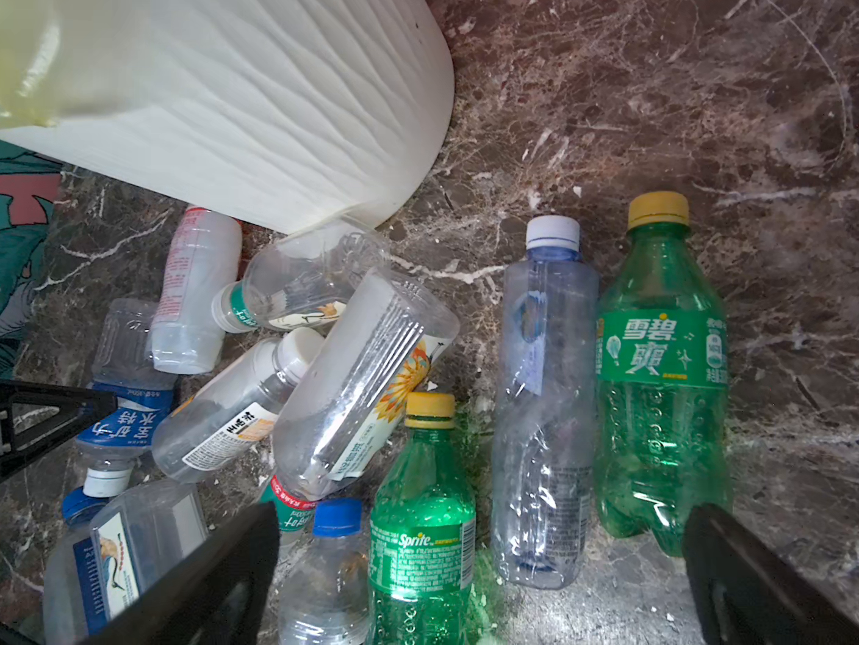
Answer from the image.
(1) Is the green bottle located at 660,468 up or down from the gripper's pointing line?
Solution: For pointing at the green bottle located at 660,468, the required vertical shift in gripper coordinates is down.
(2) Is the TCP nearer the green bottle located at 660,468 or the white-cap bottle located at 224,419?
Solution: The nearer one: the green bottle.
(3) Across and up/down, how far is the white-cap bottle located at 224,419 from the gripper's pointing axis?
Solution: It's 18.5 cm to the left and 12.4 cm down.
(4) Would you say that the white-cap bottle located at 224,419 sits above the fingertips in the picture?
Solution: Yes.
